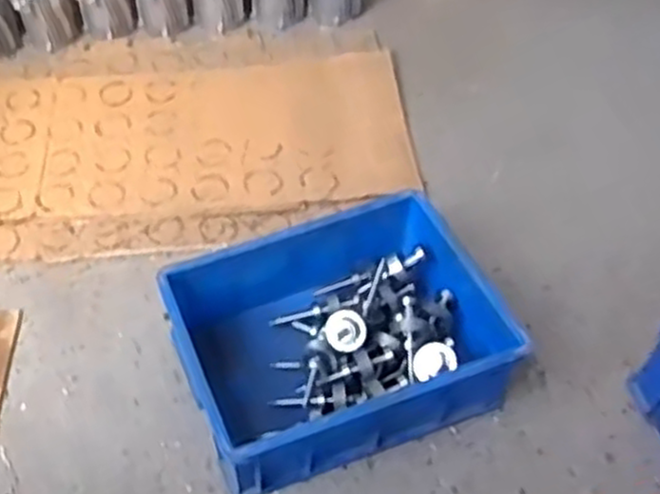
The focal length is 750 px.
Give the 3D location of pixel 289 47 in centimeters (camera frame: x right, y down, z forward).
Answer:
(-9.2, -40.8, 156.3)

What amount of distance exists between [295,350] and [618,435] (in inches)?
17.24

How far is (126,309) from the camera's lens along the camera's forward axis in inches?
43.28

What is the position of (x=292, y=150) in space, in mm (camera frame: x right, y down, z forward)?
(-73, -168, 1331)

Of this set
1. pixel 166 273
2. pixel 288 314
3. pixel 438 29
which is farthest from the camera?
pixel 438 29

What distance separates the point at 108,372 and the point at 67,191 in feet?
1.215

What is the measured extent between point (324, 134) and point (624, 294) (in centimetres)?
54.3

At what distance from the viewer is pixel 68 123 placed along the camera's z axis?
1341 millimetres

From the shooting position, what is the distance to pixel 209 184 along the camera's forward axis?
1.255m

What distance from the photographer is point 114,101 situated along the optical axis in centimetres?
139.0

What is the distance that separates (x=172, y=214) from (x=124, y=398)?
13.32 inches

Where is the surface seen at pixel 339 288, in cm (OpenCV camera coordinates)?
(0.9, 6.2, 109.8)

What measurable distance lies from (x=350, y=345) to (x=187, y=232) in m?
0.369

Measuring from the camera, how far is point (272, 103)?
138.7cm

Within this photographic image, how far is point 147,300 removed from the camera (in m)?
1.112

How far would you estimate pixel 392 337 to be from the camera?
1.004 meters

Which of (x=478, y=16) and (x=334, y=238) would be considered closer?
(x=334, y=238)

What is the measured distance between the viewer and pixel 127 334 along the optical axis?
3.522 feet

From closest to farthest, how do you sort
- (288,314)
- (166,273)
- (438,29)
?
(166,273) < (288,314) < (438,29)

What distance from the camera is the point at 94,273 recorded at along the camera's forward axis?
44.79 inches

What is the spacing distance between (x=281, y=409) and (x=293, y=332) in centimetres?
13.1

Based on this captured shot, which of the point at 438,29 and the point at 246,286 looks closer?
the point at 246,286
